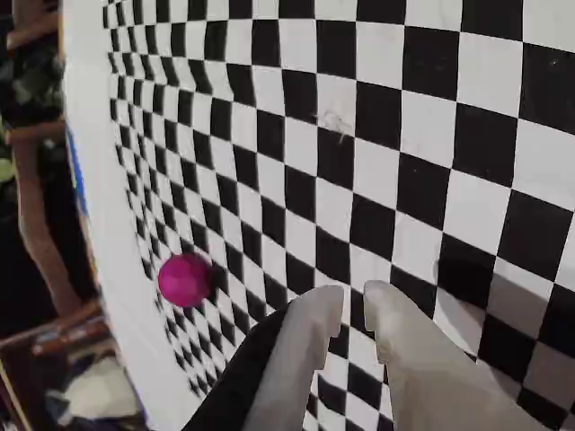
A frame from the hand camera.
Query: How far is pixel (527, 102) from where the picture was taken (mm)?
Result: Pixel (527, 102) sits about 112 millimetres away.
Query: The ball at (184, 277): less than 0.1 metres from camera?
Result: No
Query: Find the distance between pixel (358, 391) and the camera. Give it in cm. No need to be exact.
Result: I'd estimate 21 centimetres.
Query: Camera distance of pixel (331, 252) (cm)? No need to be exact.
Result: 19 centimetres, roughly.
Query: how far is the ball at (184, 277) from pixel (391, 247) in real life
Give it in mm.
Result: It's about 155 millimetres.
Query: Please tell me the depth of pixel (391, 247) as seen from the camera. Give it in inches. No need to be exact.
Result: It's roughly 7 inches from the lens.
